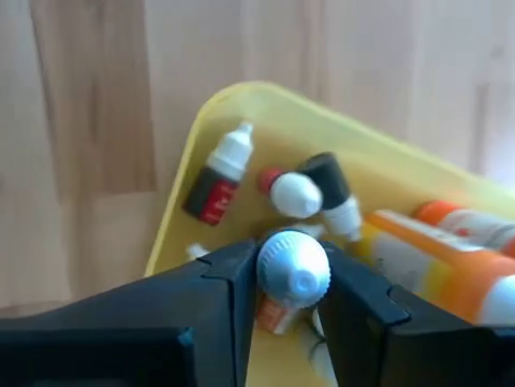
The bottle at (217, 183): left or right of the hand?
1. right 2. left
2
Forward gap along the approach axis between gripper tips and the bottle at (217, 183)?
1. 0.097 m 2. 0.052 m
2
